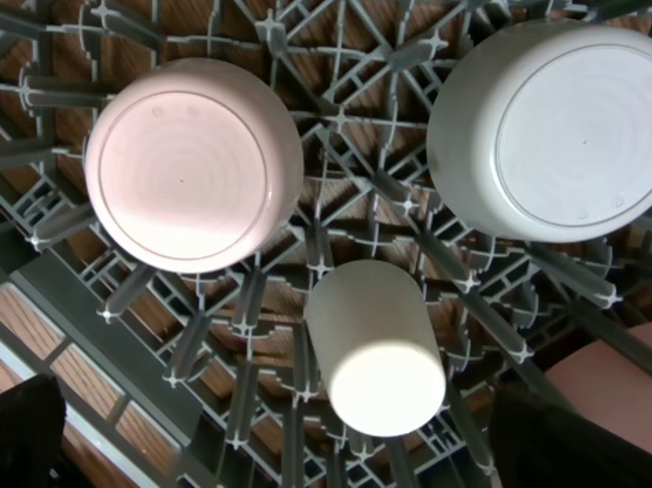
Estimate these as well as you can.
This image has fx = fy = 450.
Determine the physical width of the white cup at pixel (x=374, y=337). Answer in m. About 0.06 metres
Compute the real length of the white cup at pixel (x=374, y=337). Answer in m. About 0.10 metres
depth of the white cup at pixel (x=374, y=337)
Answer in m. About 0.21 metres
